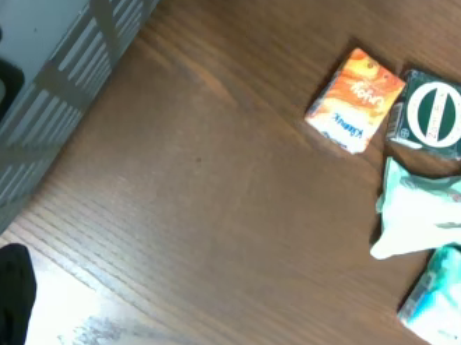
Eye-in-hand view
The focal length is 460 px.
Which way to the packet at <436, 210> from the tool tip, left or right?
Right, as far as I can tell.
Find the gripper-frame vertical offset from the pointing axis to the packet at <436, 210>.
Shift 16.1 cm down.
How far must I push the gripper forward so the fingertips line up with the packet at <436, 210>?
22.3 cm.
